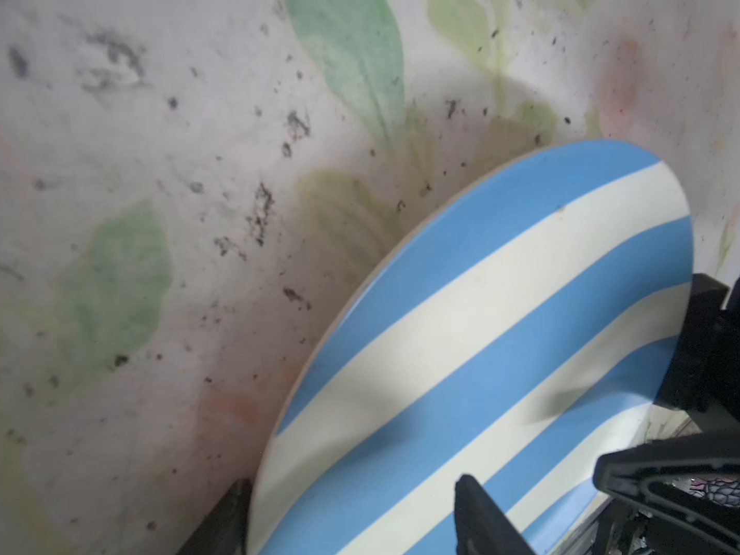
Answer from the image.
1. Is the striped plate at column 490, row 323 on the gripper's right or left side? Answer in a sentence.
With the gripper as reference, the striped plate at column 490, row 323 sits to the right.
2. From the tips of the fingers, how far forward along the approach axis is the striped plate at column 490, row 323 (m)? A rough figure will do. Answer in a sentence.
The remaining forward travel before the fingers are even with the striped plate at column 490, row 323 is 0.04 meters.
